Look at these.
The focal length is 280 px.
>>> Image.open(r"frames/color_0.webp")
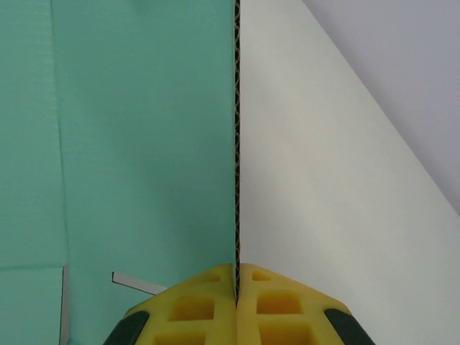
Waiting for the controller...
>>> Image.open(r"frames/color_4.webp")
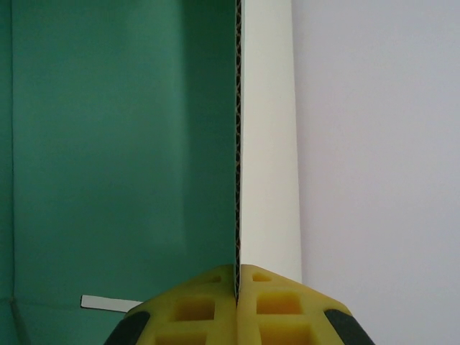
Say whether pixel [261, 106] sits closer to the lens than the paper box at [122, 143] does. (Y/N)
N.
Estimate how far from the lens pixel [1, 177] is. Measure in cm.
11.3 centimeters.
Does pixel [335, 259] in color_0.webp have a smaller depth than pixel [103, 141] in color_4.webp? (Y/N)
N.
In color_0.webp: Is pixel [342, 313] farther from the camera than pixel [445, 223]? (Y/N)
N.
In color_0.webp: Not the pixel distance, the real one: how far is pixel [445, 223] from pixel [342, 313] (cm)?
47.3 centimeters.
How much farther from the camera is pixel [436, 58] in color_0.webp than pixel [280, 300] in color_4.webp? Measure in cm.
31.8 centimeters.
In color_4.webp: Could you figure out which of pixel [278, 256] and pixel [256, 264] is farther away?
Pixel [278, 256].
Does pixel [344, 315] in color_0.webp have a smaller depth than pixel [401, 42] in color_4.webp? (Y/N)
Y.
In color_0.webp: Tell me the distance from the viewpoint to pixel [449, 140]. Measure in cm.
42.2 centimeters.
